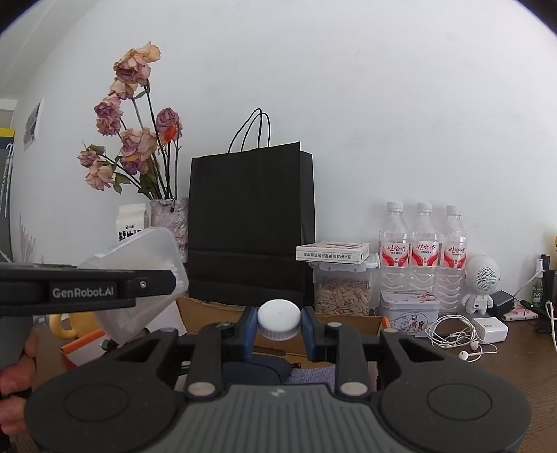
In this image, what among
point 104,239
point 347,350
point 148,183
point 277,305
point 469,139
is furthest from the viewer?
point 104,239

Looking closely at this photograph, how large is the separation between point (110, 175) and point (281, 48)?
1.719 feet

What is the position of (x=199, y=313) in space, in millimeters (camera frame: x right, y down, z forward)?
(-126, 98, 393)

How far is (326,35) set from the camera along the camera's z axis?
0.468m

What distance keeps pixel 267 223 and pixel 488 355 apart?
44.9 centimetres

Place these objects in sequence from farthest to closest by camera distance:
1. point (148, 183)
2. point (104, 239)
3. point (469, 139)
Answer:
point (104, 239), point (148, 183), point (469, 139)

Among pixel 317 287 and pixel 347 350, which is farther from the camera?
pixel 317 287

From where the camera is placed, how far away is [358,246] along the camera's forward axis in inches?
16.62

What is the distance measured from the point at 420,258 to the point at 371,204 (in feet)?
0.497

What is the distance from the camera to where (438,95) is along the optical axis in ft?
1.363

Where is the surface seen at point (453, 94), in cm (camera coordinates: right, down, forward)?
(39.3, -35.3, 40.1)

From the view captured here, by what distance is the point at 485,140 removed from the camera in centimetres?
39.5

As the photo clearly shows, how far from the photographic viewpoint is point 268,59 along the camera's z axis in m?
0.525

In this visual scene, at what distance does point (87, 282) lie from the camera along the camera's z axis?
96 mm

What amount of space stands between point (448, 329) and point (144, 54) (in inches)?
28.68

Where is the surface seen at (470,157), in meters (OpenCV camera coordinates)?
(0.411, -0.203, 0.417)

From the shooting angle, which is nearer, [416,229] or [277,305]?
[277,305]

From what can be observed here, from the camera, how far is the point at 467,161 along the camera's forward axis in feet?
1.382

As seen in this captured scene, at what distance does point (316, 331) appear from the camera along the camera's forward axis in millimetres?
102

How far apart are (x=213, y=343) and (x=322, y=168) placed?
0.510 m

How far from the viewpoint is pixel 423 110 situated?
435 millimetres

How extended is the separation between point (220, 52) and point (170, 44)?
25.3cm
